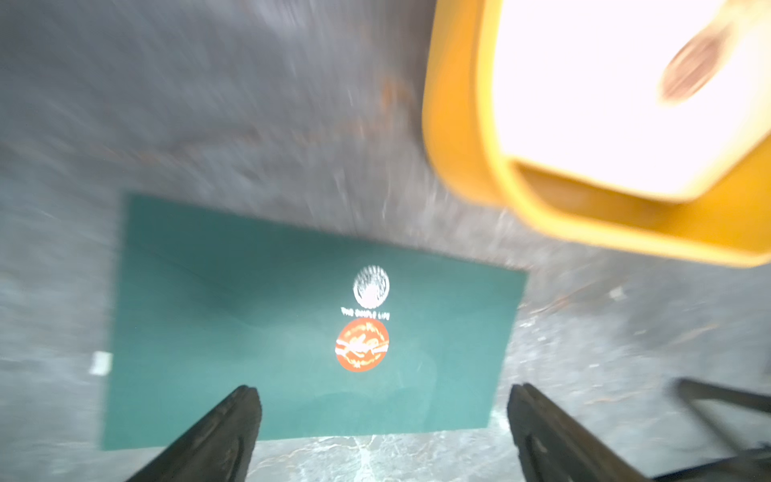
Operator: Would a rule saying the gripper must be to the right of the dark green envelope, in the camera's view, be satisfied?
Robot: yes
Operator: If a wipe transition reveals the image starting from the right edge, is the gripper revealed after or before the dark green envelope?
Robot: before
